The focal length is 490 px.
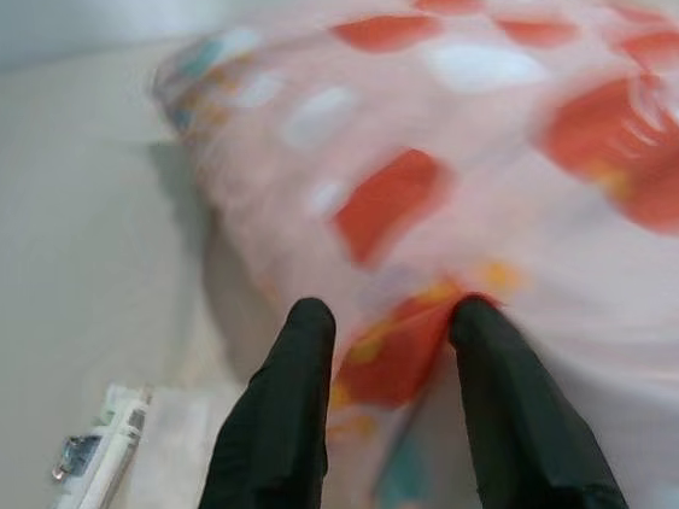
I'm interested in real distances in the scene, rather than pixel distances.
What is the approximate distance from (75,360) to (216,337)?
85 mm

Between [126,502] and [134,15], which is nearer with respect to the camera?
[126,502]

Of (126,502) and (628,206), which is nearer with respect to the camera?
(628,206)

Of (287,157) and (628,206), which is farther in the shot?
(287,157)

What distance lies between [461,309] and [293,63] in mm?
208

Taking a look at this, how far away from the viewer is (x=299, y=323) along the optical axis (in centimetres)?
9.3

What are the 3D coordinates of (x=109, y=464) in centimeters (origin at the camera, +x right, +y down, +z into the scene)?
(-11.4, 10.4, 24.8)

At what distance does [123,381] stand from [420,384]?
9.10 inches

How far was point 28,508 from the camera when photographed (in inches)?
9.27

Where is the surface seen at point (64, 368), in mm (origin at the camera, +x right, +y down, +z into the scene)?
(-165, 68, 302)

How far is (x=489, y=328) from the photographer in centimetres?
8.9

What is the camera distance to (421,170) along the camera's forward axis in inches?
6.70

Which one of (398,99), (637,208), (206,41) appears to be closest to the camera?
(637,208)

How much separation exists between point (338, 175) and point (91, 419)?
0.626ft

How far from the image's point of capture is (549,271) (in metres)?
0.117

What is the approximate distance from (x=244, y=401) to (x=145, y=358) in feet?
0.827

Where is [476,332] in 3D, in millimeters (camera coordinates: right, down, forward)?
(25, 14, 90)

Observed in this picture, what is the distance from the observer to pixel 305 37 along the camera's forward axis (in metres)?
0.267

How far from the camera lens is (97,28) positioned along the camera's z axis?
2.739ft

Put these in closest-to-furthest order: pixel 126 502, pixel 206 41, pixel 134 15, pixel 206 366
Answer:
pixel 126 502, pixel 206 366, pixel 206 41, pixel 134 15

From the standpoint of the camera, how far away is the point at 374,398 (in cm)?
12.0

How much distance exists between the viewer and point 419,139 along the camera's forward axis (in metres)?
0.180

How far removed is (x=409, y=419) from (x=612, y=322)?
4.9 cm
